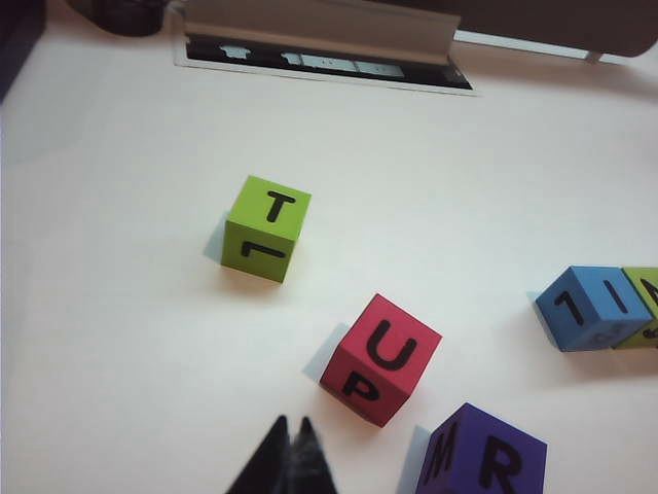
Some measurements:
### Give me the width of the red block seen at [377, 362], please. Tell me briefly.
Somewhere near 5.0 centimetres.

